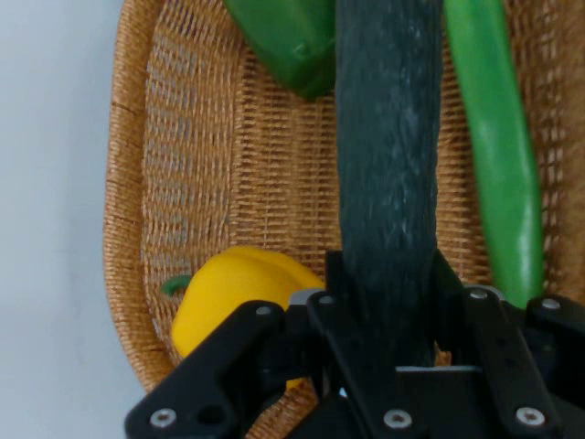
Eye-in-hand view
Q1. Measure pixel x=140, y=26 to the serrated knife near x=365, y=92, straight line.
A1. This image doesn't seem to have a serrated knife in it.

Q2. The basket near x=184, y=184 — depth?
A2. The basket near x=184, y=184 sits about 36.7 cm away.

Q3. the depth at the cucumber near x=389, y=174?
A3. Around 15.2 cm.

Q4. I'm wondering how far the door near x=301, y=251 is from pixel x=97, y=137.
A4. I don't see the door anywhere in the frame.

